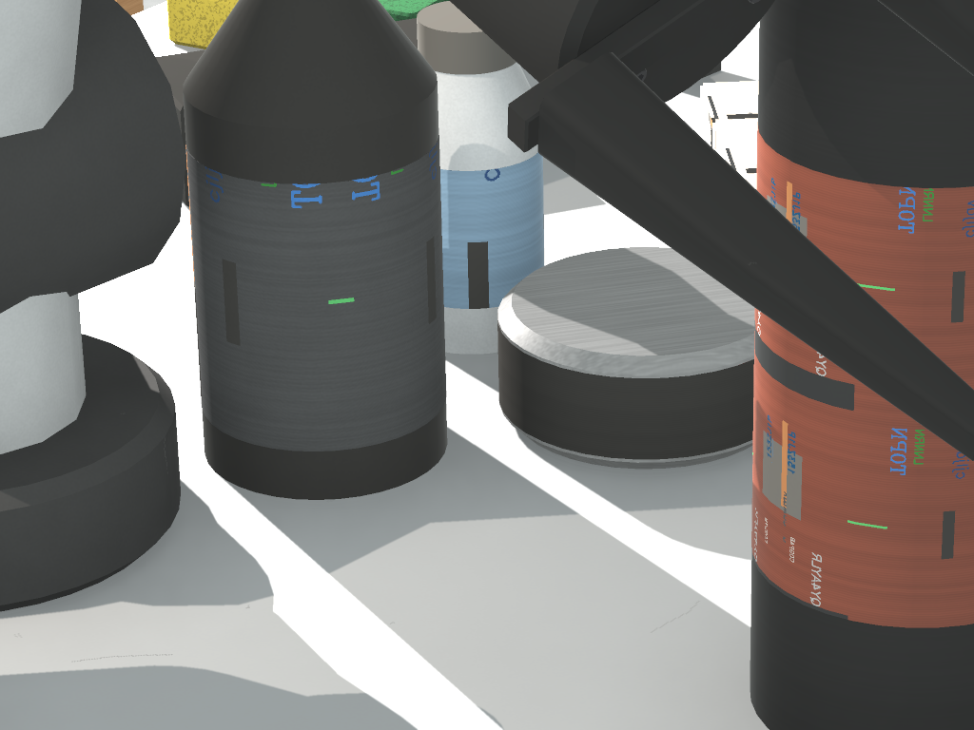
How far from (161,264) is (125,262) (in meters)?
0.189

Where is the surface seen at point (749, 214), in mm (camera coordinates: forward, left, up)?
(655, -50, 29)

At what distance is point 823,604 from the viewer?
2.637ft

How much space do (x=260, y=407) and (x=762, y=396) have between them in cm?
18.8

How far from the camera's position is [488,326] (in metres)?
1.032

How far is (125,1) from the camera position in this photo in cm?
306.3

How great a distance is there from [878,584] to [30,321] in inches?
9.40

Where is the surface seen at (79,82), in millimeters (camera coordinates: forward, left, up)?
(881, 105, 73)

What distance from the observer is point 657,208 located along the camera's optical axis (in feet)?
2.165

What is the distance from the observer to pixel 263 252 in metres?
0.921

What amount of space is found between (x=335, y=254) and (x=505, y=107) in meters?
0.110

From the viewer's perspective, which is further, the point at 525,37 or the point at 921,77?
the point at 921,77

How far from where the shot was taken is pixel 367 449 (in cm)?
94.6

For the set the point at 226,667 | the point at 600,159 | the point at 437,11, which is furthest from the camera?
the point at 437,11

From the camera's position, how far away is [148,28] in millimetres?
1310

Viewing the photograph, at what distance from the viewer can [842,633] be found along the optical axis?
2.637ft
